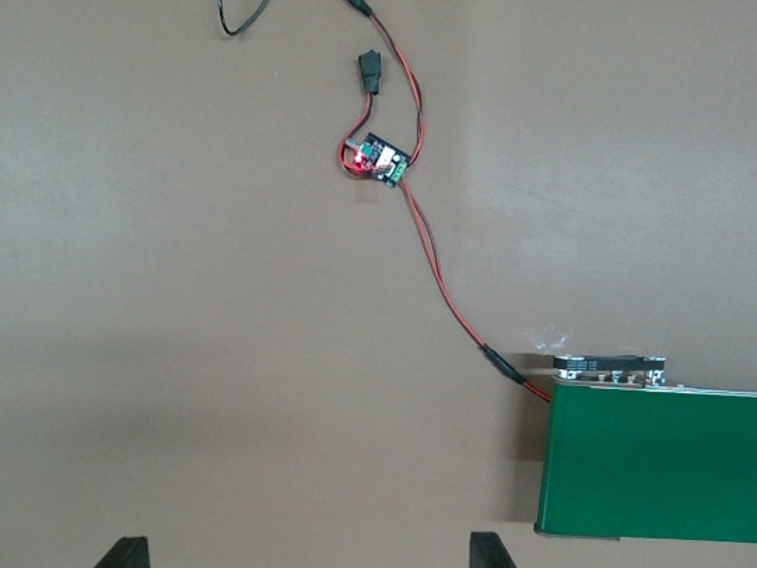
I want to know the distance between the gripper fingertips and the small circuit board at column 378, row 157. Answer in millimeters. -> The small circuit board at column 378, row 157 lies roughly 443 mm from the fingertips.
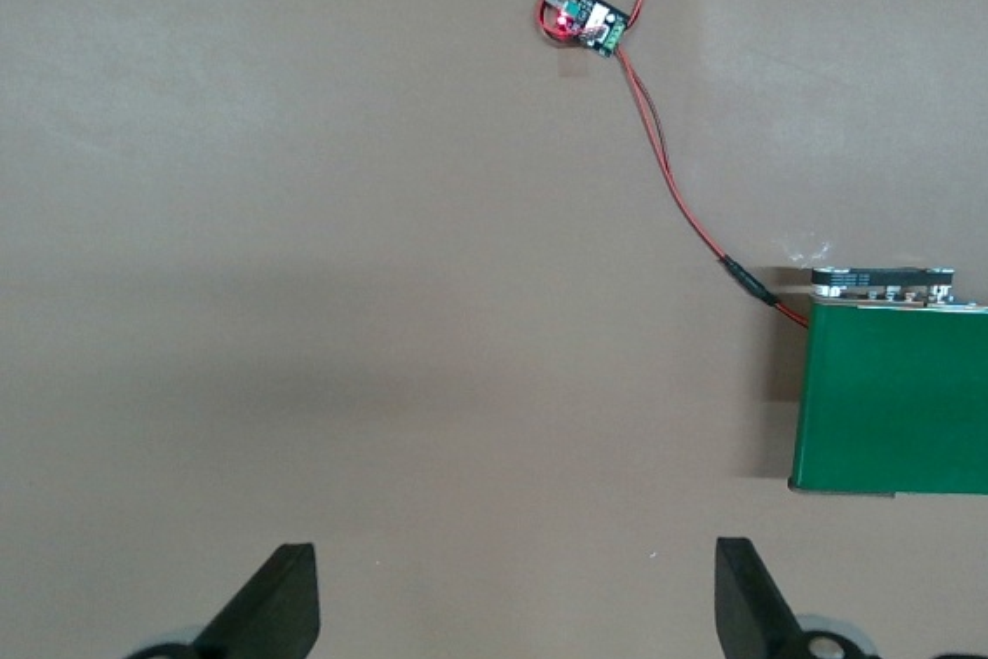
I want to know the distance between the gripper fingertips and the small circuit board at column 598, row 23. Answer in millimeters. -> The small circuit board at column 598, row 23 lies roughly 449 mm from the fingertips.
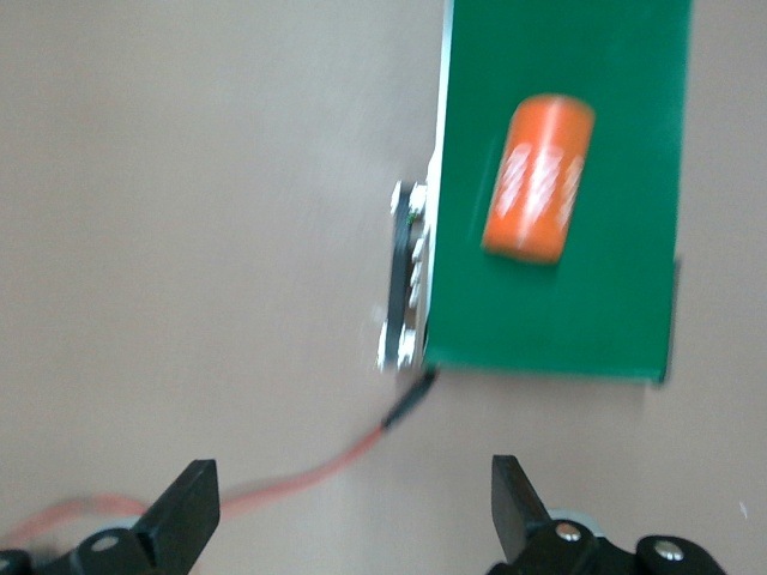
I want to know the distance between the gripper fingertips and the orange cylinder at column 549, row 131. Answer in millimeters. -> The orange cylinder at column 549, row 131 lies roughly 209 mm from the fingertips.
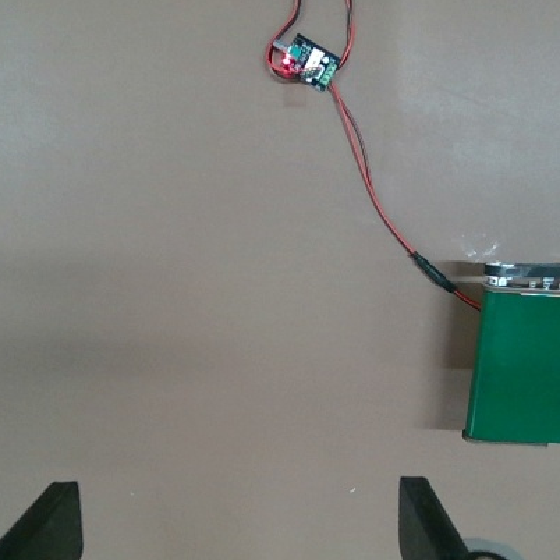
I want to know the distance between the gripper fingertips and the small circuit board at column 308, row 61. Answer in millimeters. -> The small circuit board at column 308, row 61 lies roughly 449 mm from the fingertips.
